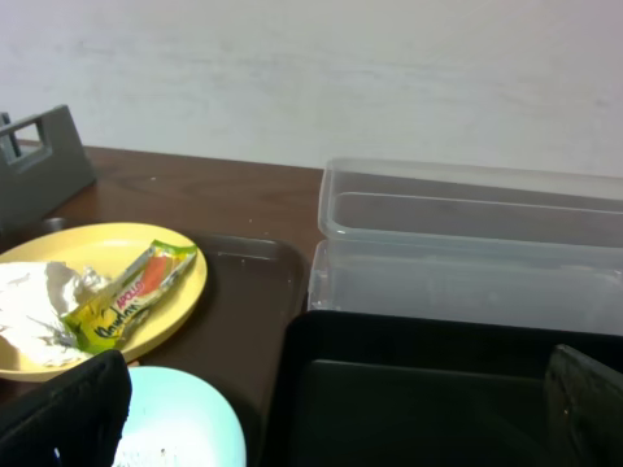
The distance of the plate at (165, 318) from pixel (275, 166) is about 13.1 inches.
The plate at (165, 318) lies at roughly 13.0 inches from the camera.
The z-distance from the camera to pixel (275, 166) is 24.2 inches.
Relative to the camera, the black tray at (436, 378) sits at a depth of 11.7 inches.
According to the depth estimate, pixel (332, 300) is 13.0 inches from the camera.
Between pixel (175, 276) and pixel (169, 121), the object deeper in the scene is pixel (169, 121).
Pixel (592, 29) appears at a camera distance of 18.9 inches.
